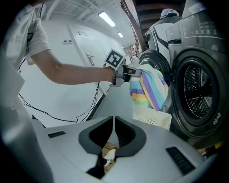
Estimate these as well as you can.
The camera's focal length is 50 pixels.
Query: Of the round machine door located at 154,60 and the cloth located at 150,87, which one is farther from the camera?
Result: round machine door
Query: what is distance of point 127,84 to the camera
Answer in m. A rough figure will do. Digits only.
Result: 1.5
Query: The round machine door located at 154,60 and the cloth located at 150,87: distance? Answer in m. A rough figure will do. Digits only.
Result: 0.4
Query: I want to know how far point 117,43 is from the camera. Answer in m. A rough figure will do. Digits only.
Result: 3.4
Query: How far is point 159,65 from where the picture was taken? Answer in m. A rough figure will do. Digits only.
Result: 0.4
